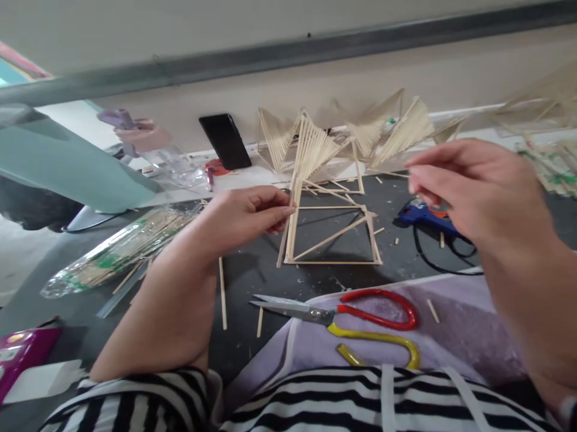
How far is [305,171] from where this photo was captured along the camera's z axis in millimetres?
412

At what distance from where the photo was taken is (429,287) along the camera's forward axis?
0.854ft

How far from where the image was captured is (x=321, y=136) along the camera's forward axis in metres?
0.40

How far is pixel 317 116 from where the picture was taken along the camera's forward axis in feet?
1.62

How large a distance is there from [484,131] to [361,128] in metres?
0.37

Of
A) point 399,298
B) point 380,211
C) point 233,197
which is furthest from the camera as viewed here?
point 380,211

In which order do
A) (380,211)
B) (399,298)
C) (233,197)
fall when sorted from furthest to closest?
1. (380,211)
2. (399,298)
3. (233,197)

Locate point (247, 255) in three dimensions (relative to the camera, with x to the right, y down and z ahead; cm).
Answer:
(-7.6, 9.9, 37.2)

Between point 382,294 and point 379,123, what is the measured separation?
0.48 m

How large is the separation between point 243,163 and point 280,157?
0.12 m

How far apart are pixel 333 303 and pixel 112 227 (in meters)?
0.55

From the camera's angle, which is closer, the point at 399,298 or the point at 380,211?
the point at 399,298

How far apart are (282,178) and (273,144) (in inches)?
4.31

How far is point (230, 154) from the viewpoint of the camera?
52.7cm

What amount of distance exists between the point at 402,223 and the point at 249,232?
0.985ft

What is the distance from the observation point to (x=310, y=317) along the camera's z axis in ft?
0.87

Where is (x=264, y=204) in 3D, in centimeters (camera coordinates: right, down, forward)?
(-2.6, -1.8, 21.7)

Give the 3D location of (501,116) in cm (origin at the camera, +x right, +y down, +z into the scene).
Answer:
(59.2, -36.9, 46.2)

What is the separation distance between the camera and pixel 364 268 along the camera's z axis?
30.4cm

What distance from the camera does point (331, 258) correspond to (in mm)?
326

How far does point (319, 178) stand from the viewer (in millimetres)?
477

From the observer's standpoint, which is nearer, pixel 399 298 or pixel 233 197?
pixel 233 197
